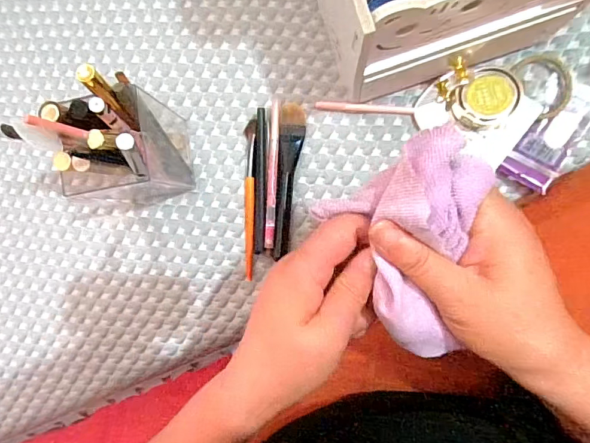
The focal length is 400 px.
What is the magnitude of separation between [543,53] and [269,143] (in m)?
0.251

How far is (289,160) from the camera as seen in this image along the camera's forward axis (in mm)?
374

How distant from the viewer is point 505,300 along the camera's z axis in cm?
21.4

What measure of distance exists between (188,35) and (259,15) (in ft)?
0.238

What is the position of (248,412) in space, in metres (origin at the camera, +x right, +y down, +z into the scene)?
(-0.027, 0.108, 0.227)

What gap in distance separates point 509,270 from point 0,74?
1.664ft

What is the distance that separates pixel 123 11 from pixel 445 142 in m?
0.363

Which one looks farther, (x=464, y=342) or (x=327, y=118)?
(x=327, y=118)

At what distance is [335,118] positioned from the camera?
383 mm

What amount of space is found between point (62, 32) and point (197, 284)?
30.2 centimetres

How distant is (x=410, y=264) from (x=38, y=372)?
40.1cm

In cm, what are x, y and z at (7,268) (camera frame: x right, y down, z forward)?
(-30.8, 5.0, 40.5)

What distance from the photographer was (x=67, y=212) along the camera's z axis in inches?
15.64

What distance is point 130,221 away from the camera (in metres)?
0.394

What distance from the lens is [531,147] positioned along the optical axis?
0.360 meters

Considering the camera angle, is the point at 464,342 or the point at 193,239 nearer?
the point at 464,342

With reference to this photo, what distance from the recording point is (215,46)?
1.265 feet

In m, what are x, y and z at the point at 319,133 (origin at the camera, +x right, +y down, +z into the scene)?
(0.022, -0.083, 0.380)

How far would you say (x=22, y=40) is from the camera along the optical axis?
0.407 metres

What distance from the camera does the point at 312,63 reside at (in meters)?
0.387
